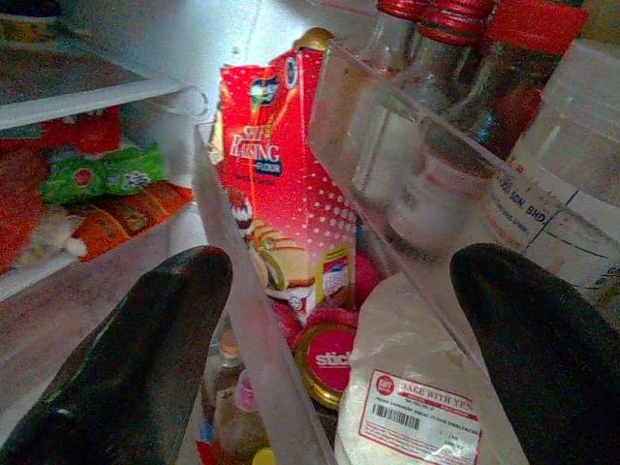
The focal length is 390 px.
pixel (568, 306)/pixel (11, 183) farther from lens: pixel (11, 183)
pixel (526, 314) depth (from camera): 3.0 inches
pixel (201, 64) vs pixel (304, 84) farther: pixel (201, 64)
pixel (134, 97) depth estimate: 20.7 inches
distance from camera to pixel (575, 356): 2.5 inches
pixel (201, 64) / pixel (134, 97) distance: 4.5 inches
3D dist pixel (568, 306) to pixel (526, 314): 0.4 inches
